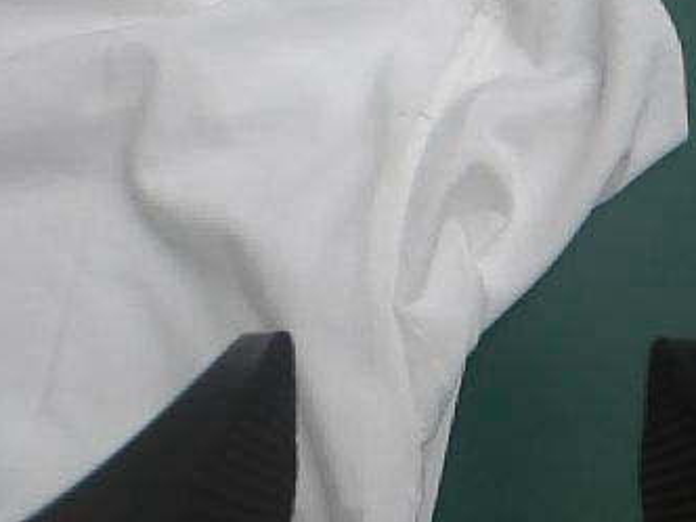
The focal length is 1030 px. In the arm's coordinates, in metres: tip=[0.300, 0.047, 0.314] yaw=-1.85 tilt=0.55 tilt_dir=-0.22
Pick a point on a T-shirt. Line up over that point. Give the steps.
T-shirt: pixel (107, 61)
Going straight down, the gripper lands at: (482, 363)
Offset right in the image ≈ -0.131 m
Offset up in the image ≈ 0.101 m
Image right, in the arm's axes = (cos(yaw), sin(yaw)) = (cos(-1.85), sin(-1.85)) = (-0.276, -0.961)
Image up, in the arm's axes = (-sin(yaw), cos(yaw)) = (0.961, -0.276)
Move = offset right × image right + offset up × image up = -0.131 × (-0.276, -0.961) + 0.101 × (0.961, -0.276) = (0.133, 0.098) m
New position = tip + move = (0.300, 0.047) + (0.133, 0.098) = (0.433, 0.145) m
Distance to move = √(0.133² + 0.098²) = 0.165 m
Lined up before moving (within 0.02 m)? 0.165 ≥ 0.02, so no
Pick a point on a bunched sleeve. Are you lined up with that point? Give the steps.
Bunched sleeve: pixel (598, 84)
Going straight down, the gripper lands at: (482, 363)
Offset right in the image ≈ 0.039 m
Offset up in the image ≈ 0.096 m
Image right, in the arm's axes = (cos(yaw), sin(yaw)) = (cos(-1.85), sin(-1.85)) = (-0.276, -0.961)
Image up, in the arm's axes = (-sin(yaw), cos(yaw)) = (0.961, -0.276)
Move = offset right × image right + offset up × image up = 0.039 × (-0.276, -0.961) + 0.096 × (0.961, -0.276) = (0.081, -0.064) m
New position = tip + move = (0.300, 0.047) + (0.081, -0.064) = (0.381, -0.017) m
Distance to move = √(0.081² + (-0.064)²) = 0.103 m
Lined up (within 0.02 m)? 0.103 ≥ 0.02, so no
